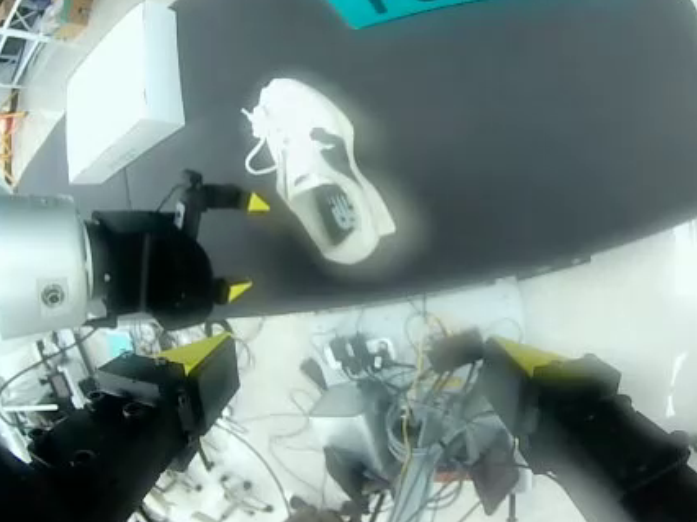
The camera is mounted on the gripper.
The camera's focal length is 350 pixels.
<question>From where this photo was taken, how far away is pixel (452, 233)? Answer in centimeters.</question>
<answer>45.1 centimeters</answer>
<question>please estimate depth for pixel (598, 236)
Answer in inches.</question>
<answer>14.9 inches</answer>
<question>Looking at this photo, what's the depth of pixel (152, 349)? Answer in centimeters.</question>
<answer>182.8 centimeters</answer>
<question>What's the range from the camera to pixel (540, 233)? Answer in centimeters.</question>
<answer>40.8 centimeters</answer>
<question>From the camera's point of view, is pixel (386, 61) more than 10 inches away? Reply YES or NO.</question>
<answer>YES</answer>
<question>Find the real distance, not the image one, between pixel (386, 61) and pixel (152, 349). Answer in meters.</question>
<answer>2.054 meters</answer>
